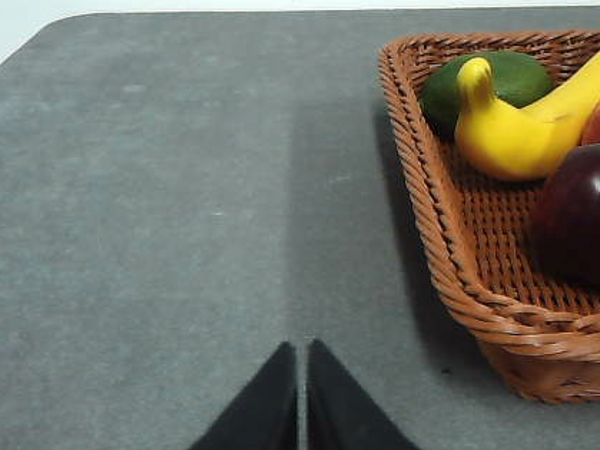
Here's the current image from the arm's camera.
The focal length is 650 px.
Looking at this photo, is point x=168, y=199 farther from the camera than point x=241, y=123? Return a boolean. Answer: False
Estimate the camera's range to point x=433, y=410. Round it. Answer: 26 cm
Point x=69, y=159: more than 70 cm from the lens or not? Return a boolean. Answer: False
